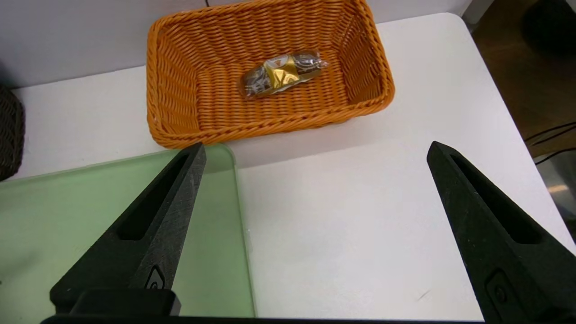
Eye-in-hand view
**Question:** What does the wrapped snack measure across in centimeters?
**Answer:** Approx. 4.7 cm

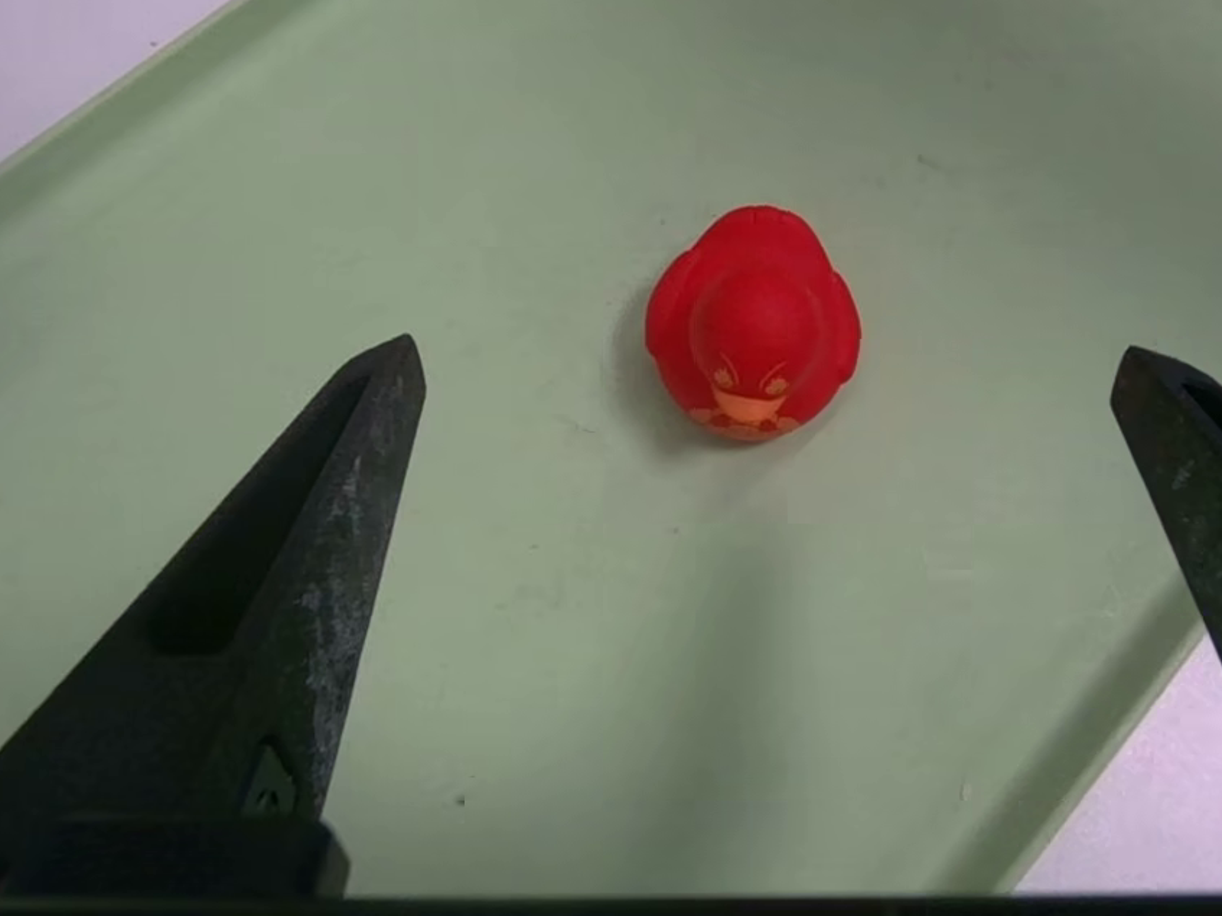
**Question:** What does the red rubber duck measure across in centimeters?
**Answer:** Approx. 4.5 cm

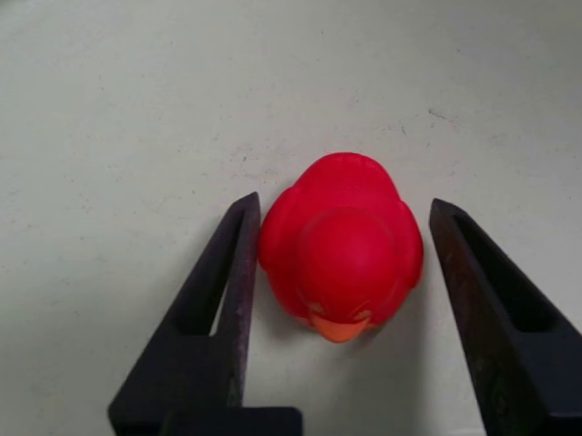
**Question:** What does the red toy duck measure across in centimeters?
**Answer:** Approx. 4.7 cm

